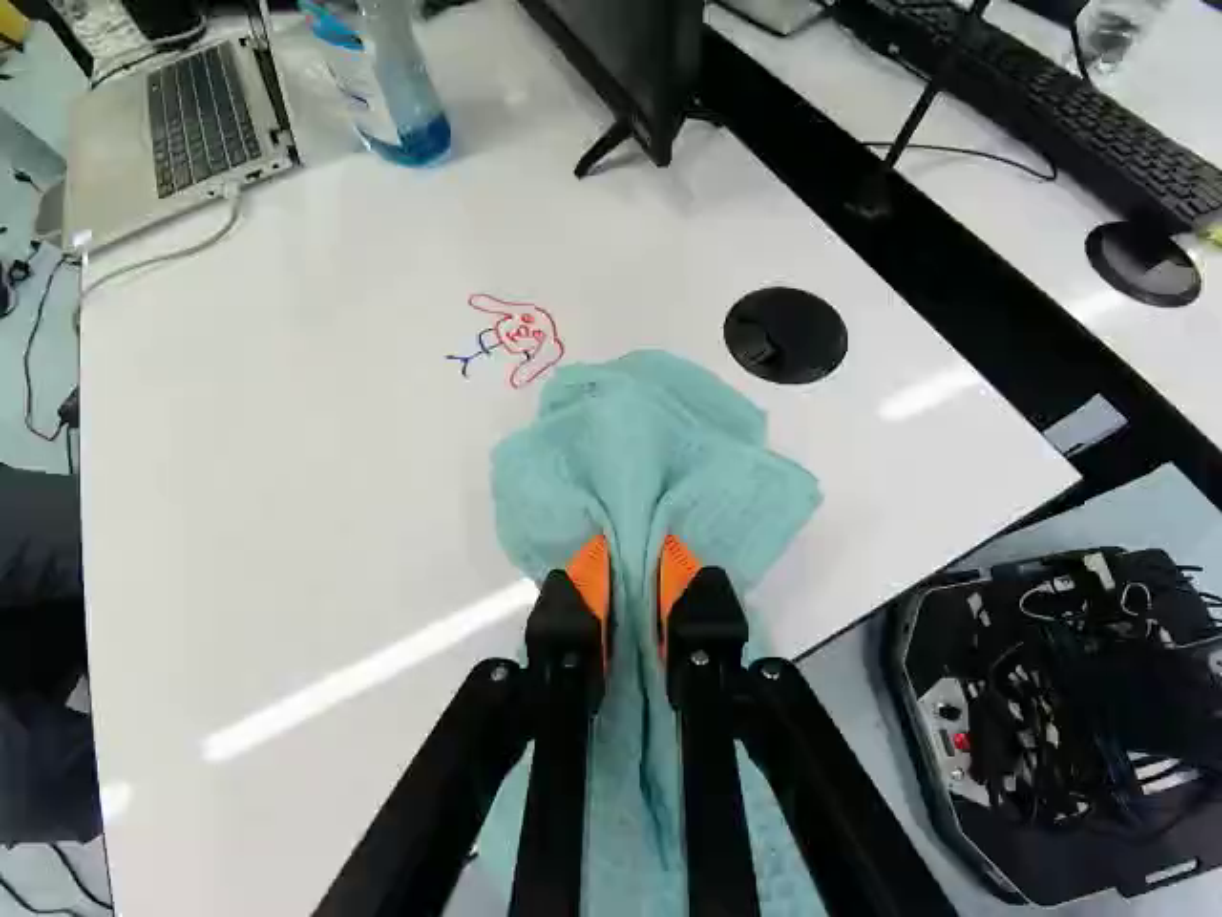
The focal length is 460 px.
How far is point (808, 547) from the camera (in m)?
0.271
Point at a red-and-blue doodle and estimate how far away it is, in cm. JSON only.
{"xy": [522, 339], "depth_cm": 34.1}
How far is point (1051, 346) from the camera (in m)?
0.341
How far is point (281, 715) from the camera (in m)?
0.243
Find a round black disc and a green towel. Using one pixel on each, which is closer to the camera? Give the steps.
Round black disc: at (785, 339), depth: about 33.0 cm
Green towel: at (638, 461), depth: about 17.8 cm
Compare the depths: 17.8 < 33.0
Closer to the camera: green towel
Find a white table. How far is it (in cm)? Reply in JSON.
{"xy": [285, 476], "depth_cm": 30.1}
